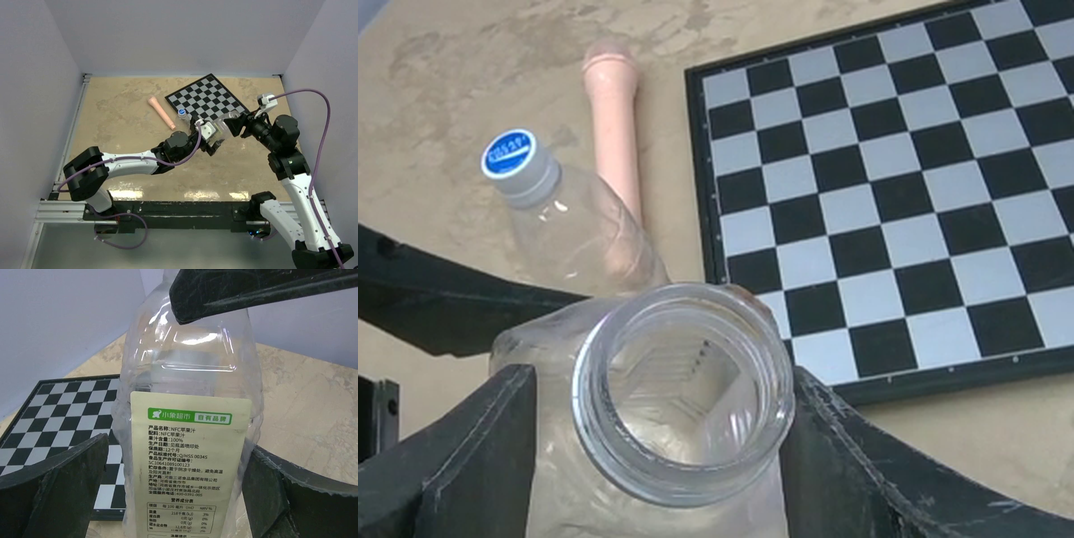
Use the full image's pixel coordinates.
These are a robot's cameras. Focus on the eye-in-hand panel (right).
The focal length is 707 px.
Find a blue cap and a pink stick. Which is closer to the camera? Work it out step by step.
Blue cap: at (509, 155), depth: about 32.5 cm
Pink stick: at (613, 122), depth: about 56.8 cm
Comparison: 32.5 < 56.8
Closer to the camera: blue cap
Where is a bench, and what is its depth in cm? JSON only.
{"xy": [527, 33], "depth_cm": 71.7}
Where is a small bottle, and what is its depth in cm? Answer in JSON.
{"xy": [580, 234], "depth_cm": 35.3}
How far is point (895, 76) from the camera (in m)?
0.528
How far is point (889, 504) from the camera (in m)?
0.078
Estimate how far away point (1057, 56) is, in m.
0.495
